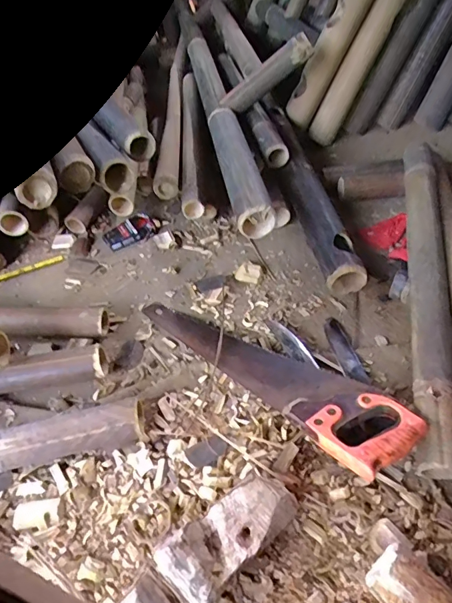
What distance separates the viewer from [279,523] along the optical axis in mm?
523

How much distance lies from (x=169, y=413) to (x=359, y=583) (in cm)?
32.8

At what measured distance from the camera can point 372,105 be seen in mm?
1196

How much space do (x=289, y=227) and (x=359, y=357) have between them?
14.20 inches

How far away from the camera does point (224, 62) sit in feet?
4.328

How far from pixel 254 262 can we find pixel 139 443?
428mm

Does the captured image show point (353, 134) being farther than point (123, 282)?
Yes

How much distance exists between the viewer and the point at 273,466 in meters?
0.610

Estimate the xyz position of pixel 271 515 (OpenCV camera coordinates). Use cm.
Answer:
(5.1, 24.5, 51.9)

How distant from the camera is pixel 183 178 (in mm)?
1019

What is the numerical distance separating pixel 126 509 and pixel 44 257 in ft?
1.989

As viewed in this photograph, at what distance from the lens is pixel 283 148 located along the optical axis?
97.2 cm

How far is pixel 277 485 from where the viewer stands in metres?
0.536

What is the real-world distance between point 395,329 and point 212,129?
605mm

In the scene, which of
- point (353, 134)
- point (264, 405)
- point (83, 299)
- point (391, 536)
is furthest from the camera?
point (353, 134)

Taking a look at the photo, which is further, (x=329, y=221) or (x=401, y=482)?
(x=329, y=221)

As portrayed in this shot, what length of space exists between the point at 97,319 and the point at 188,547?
414 millimetres

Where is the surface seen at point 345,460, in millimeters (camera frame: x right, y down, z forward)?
(146, 194, 554)

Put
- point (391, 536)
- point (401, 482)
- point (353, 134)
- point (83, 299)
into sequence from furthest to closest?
point (353, 134), point (83, 299), point (401, 482), point (391, 536)

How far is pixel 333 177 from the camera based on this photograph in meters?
1.020

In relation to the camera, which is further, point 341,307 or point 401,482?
point 341,307

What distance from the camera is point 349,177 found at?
1.054m

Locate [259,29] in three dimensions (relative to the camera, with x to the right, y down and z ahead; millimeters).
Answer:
(107, -878, 1468)
